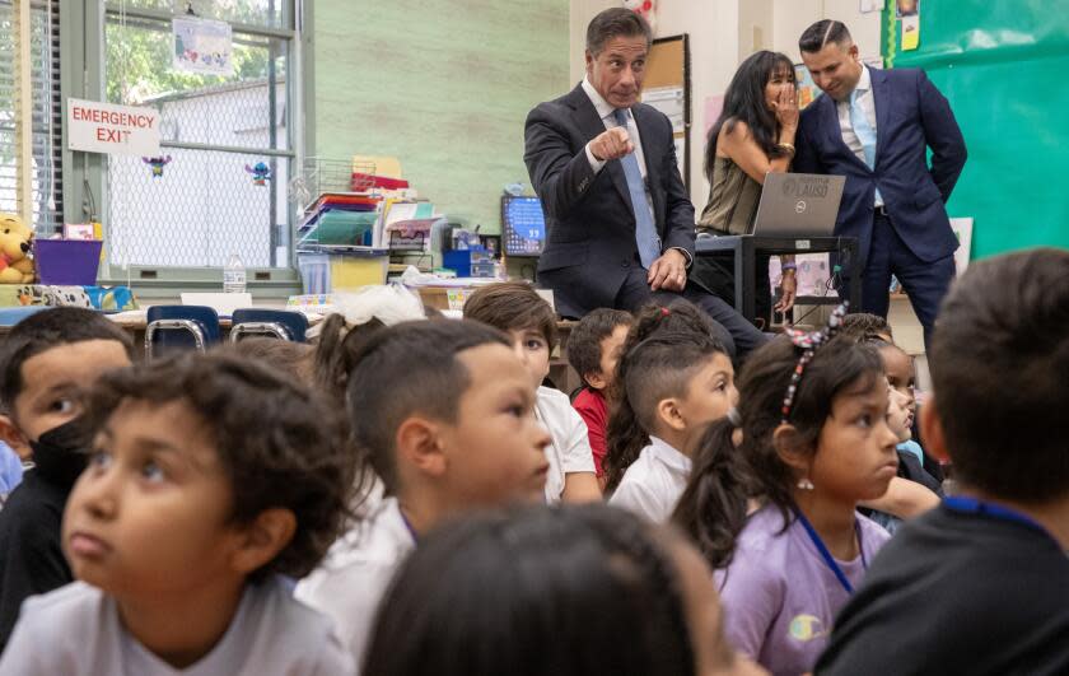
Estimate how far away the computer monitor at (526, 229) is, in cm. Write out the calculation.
Edge pixels: (523, 195), (523, 256)
Real size ≈ 35.5 cm
Apparent size = 256 - 195 = 61 px
Focal length ≈ 1190 px
Depth = focal length × real size / apparent size = 1190 × 35.5 / 61 = 692.5 cm
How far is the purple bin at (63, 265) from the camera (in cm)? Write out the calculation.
Edge pixels: (33, 261), (100, 261)
Real size ≈ 26.6 cm
Apparent size = 100 - 33 = 67 px
Depth = focal length × real size / apparent size = 1190 × 26.6 / 67 = 472.4 cm
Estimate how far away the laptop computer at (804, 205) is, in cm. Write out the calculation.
Edge pixels: (758, 204), (840, 204)
Real size ≈ 27.0 cm
Apparent size = 840 - 758 = 82 px
Depth = focal length × real size / apparent size = 1190 × 27.0 / 82 = 391.8 cm
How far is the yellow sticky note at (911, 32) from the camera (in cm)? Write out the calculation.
Edge pixels: (910, 15), (909, 51)
Real size ≈ 17.2 cm
Apparent size = √((910 - 909)² + (51 - 15)²) = 36 px
Depth = focal length × real size / apparent size = 1190 × 17.2 / 36 = 568.6 cm
